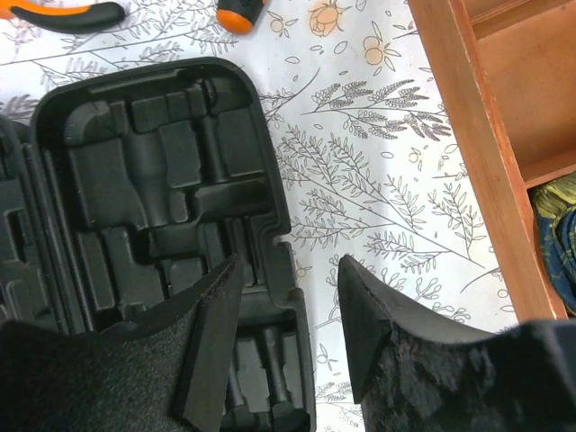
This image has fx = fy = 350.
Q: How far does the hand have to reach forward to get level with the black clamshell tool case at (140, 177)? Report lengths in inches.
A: 3.3 inches.
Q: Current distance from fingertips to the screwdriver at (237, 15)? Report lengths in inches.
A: 5.7 inches.
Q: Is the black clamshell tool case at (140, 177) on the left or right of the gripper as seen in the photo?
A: Left.
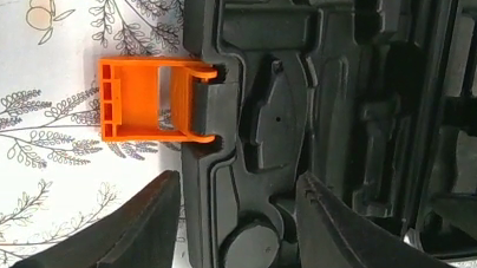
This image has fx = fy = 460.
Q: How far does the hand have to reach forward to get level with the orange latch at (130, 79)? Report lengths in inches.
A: 2.3 inches.
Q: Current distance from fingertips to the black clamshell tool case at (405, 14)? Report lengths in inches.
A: 5.8 inches.
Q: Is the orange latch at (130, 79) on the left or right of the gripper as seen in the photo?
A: Left.
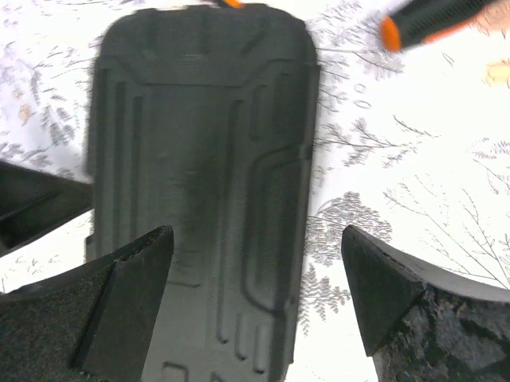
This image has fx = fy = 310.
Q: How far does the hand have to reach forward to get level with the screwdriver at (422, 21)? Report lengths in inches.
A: 4.4 inches.
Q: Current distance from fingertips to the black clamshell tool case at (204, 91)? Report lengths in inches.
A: 3.4 inches.
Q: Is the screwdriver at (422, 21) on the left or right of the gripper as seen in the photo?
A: Right.
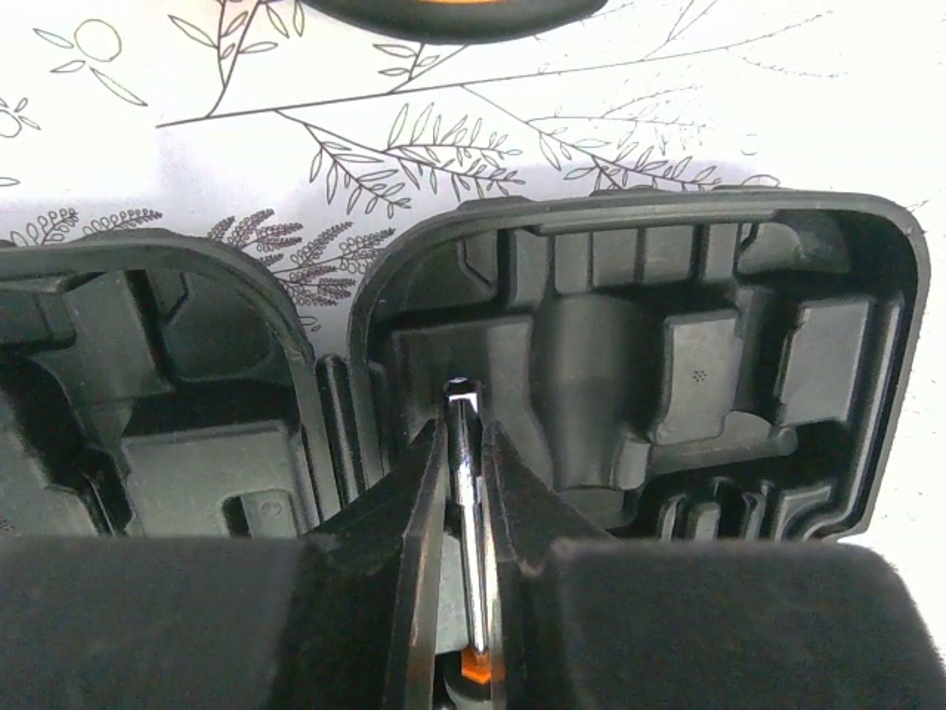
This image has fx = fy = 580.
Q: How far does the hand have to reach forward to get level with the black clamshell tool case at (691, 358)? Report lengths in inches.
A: 0.5 inches.
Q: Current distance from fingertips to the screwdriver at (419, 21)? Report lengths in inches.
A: 3.7 inches.
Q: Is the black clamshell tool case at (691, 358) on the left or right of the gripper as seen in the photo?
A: Right.
